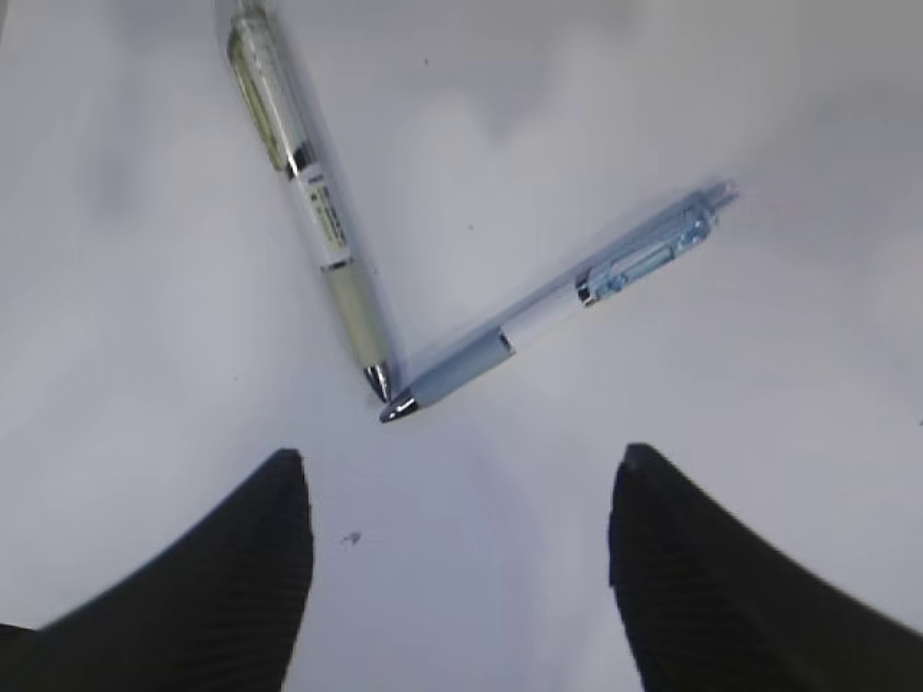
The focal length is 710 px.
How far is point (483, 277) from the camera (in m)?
0.25
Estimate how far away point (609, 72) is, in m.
0.23
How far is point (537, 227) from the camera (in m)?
0.25
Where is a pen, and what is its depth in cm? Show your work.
Position in the image: (681, 227)
Edge pixels: (381, 415), (736, 193)
Span in pixels = √((736 − 381)² + (415 − 193)²) = 419 px
True span ≈ 14.8 cm
Distance from the camera = focal length × true span ÷ span in pixels = 710 × 14.8 ÷ 419 = 25.1 cm
